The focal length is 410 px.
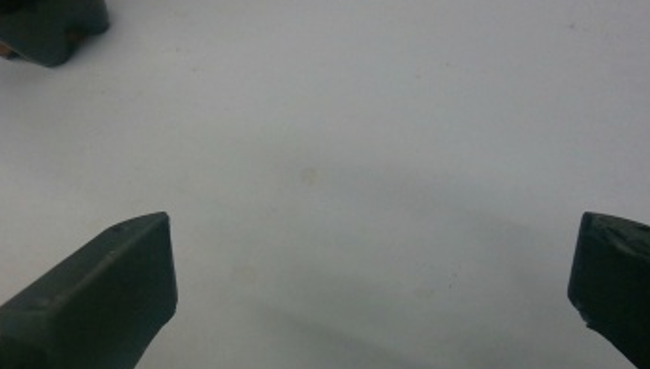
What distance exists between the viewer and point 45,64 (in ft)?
0.626

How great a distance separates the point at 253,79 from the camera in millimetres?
179

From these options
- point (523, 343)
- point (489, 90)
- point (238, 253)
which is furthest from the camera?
point (489, 90)

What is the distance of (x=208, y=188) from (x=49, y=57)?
0.352 ft

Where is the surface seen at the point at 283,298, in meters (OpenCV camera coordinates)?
(-0.013, 0.036, 0.126)

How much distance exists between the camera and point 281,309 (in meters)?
0.124

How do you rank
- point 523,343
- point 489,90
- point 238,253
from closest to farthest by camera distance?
point 523,343 → point 238,253 → point 489,90

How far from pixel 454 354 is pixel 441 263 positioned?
28 millimetres

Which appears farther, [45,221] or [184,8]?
[184,8]

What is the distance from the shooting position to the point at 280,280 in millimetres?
129

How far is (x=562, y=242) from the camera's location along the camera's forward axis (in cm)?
12.7

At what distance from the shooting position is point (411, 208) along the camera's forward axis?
0.453ft

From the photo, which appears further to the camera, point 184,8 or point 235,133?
point 184,8

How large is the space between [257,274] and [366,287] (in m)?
0.035

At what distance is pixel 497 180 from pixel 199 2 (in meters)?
0.170

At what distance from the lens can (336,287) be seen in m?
0.126

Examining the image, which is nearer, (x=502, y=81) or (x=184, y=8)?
(x=502, y=81)

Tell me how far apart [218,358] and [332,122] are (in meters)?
0.094

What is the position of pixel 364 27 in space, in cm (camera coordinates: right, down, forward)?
(1.8, -7.3, 19.1)

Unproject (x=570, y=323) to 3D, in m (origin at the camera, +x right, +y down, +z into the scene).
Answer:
(0.071, 0.040, 0.114)

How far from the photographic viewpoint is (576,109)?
0.154 metres

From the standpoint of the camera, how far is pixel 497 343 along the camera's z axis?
0.113 meters

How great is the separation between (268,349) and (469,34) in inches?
6.07
